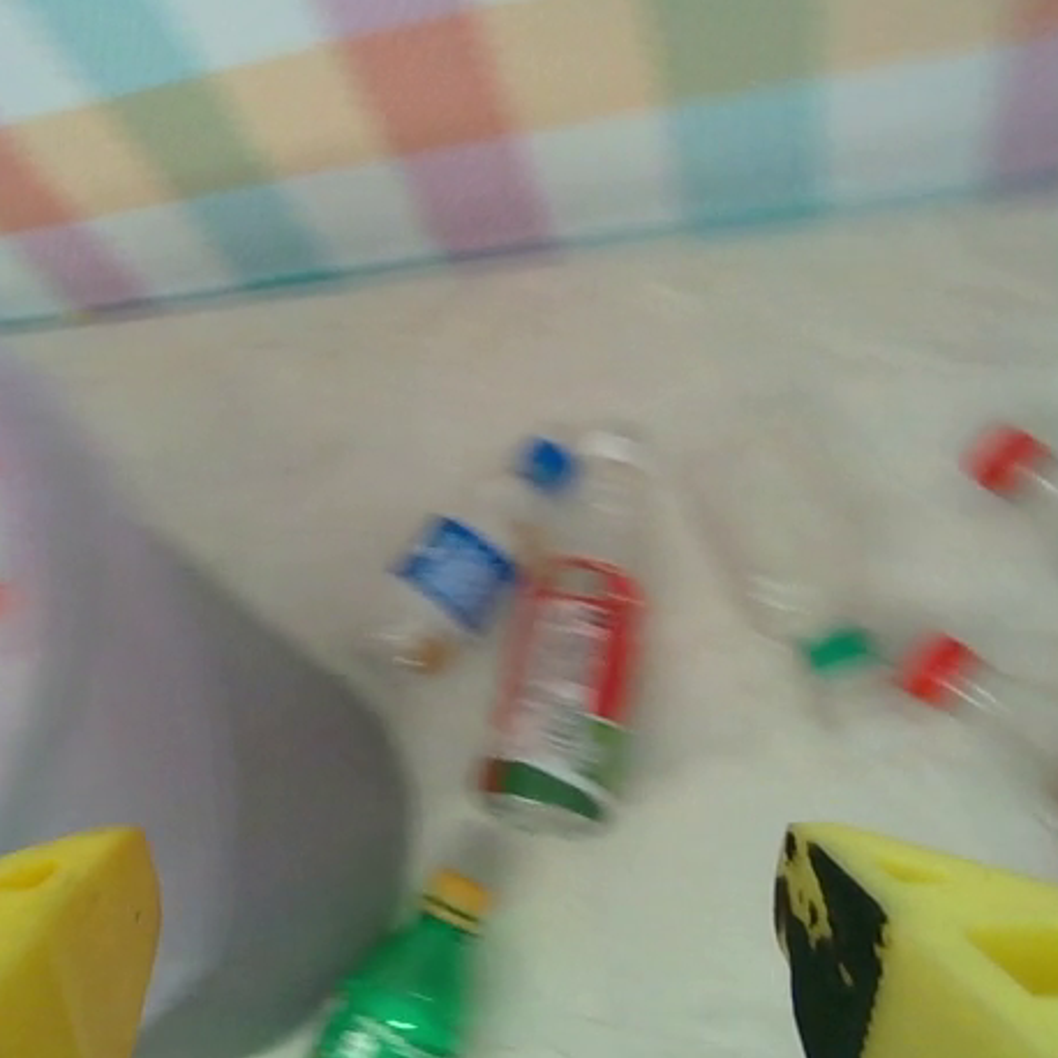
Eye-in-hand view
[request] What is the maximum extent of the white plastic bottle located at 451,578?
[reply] ~15.5 cm
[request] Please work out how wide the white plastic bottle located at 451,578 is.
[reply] ~5.4 cm
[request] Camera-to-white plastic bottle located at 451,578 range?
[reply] ~45.4 cm
